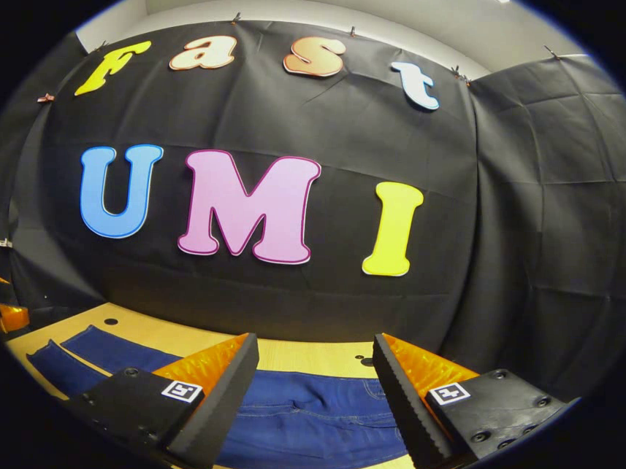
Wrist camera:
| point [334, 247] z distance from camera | 63 centimetres |
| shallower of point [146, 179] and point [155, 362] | point [155, 362] |
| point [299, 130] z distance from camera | 58 centimetres |
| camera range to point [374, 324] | 70 centimetres |
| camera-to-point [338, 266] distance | 64 centimetres |
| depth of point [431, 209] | 67 centimetres |
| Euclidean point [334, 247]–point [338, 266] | 6 centimetres |
